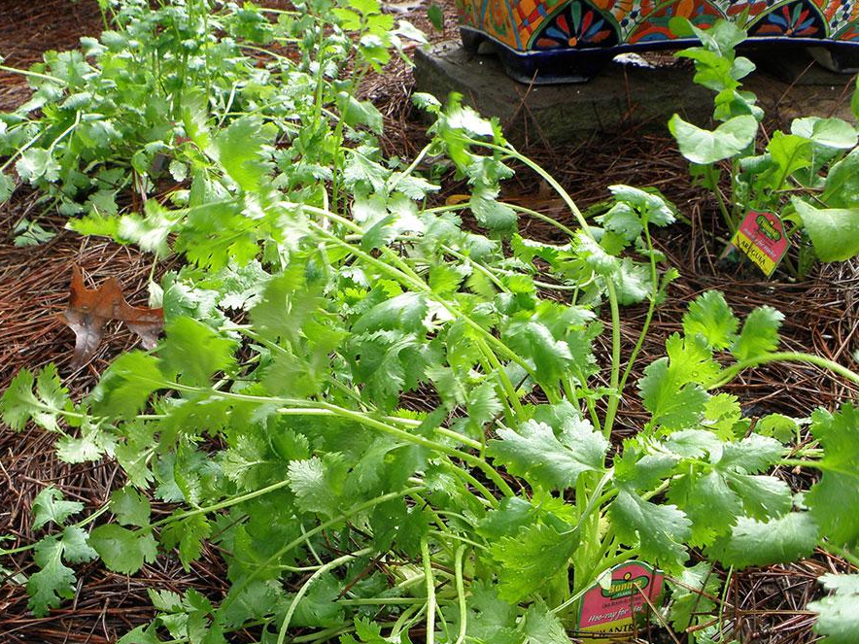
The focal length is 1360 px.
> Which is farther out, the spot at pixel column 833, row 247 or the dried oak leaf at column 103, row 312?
the dried oak leaf at column 103, row 312
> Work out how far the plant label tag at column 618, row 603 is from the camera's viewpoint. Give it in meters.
0.863 m
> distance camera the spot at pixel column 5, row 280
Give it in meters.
1.360 m
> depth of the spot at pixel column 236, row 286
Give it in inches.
35.6 in
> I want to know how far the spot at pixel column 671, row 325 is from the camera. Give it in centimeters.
121.5 cm
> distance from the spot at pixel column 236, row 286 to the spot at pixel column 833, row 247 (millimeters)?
383 mm
